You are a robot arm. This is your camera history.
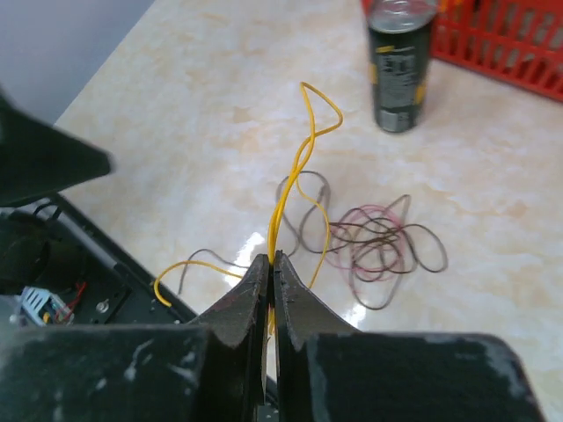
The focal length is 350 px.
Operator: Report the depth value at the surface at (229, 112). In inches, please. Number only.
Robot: 19.3
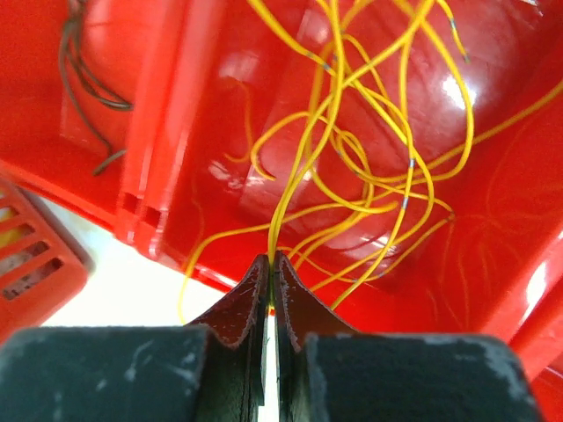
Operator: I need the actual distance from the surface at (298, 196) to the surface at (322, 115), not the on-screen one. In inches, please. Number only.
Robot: 1.7
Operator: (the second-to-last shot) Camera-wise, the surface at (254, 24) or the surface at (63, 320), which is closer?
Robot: surface at (63, 320)
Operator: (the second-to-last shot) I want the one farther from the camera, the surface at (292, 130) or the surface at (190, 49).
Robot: surface at (190, 49)
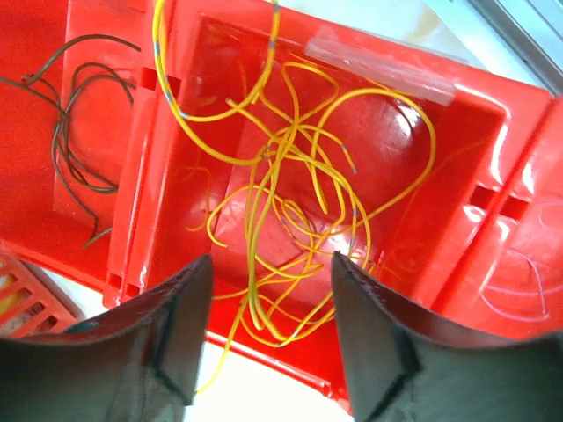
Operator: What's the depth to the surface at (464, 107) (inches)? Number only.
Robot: 4.3
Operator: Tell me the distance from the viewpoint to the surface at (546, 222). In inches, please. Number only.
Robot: 6.9
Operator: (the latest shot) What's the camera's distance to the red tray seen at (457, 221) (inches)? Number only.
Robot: 4.5
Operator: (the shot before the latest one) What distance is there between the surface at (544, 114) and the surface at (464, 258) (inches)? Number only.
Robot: 2.2
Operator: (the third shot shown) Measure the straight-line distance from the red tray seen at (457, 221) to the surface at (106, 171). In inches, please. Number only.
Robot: 8.1
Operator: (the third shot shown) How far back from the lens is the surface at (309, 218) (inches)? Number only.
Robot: 7.9
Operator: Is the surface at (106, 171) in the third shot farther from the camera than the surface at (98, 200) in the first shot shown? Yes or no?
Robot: no
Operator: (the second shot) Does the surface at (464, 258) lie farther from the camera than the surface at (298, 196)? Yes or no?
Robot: no
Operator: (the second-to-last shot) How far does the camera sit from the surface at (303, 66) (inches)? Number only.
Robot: 6.1
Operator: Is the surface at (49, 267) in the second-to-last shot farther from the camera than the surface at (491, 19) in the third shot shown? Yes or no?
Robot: yes
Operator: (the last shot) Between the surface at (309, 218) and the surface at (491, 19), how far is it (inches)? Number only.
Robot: 5.3
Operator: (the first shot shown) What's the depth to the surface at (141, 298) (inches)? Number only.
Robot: 16.8
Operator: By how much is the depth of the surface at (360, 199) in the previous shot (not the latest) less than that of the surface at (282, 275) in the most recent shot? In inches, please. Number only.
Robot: 1.5
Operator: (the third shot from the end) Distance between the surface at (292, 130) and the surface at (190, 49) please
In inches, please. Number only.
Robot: 10.0
